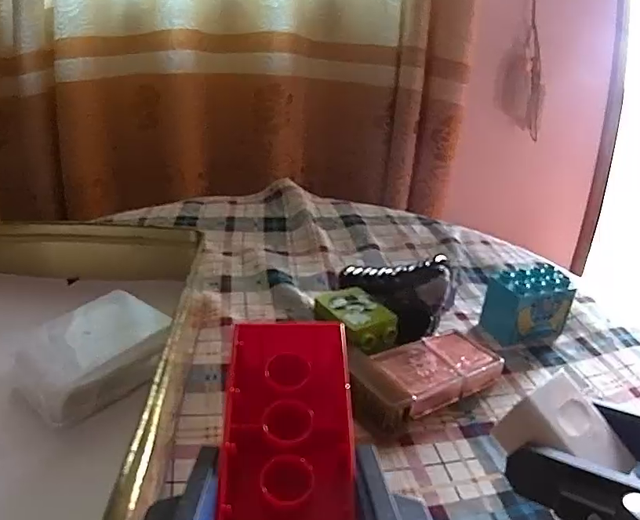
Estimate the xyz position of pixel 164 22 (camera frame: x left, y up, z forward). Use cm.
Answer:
(20.4, 33.8, 58.2)

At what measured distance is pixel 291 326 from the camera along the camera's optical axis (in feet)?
0.428

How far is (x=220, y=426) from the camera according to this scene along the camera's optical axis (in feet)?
0.689

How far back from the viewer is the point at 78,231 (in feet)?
0.967

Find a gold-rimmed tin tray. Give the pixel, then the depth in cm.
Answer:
(143, 430), 13.3 cm

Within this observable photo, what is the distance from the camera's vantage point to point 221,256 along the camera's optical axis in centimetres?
37.7

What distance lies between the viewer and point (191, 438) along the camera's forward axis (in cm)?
20.1

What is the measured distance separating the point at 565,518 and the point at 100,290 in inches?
11.42

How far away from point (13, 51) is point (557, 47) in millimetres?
976

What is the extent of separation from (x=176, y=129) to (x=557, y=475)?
64.6cm

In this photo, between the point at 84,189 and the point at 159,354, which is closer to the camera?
the point at 159,354

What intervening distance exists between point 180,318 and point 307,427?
111mm

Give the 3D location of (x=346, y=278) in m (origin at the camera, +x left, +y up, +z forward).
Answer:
(-0.016, -0.011, 0.293)

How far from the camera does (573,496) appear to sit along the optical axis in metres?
0.110

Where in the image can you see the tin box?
(151, 383)

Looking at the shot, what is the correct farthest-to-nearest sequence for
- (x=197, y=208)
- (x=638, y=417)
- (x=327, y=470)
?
(x=197, y=208), (x=638, y=417), (x=327, y=470)

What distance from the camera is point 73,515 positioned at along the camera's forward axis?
14.1cm

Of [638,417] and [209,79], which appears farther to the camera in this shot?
[209,79]

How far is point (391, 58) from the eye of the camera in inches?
26.43
